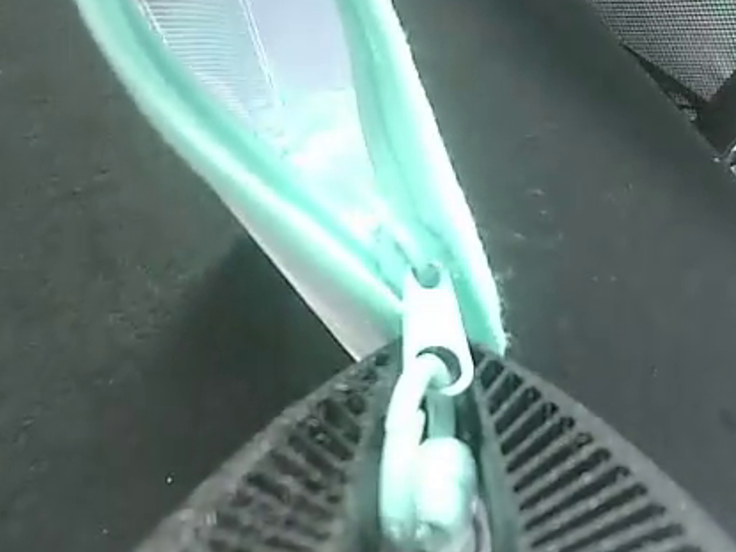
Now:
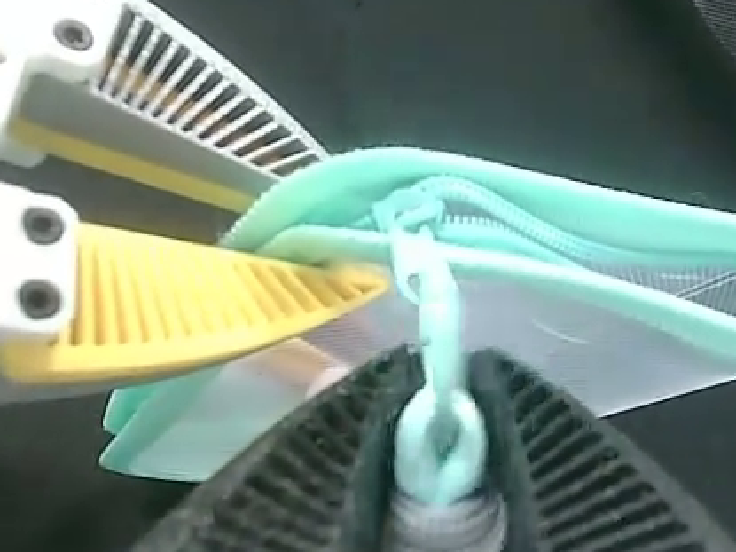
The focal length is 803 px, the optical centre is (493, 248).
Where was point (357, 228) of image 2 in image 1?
moved
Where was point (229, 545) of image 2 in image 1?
on the gripper
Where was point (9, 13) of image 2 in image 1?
out of view
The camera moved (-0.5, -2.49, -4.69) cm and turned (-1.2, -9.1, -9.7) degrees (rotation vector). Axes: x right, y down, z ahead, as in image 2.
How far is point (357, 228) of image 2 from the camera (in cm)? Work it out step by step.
Match in image 1: it moved, so can't triangulate
Depth ≈ 16.1 cm
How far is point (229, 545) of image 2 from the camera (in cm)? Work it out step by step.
Match in image 1: it moves with the camera, so can't triangulate
Depth ≈ 8.8 cm
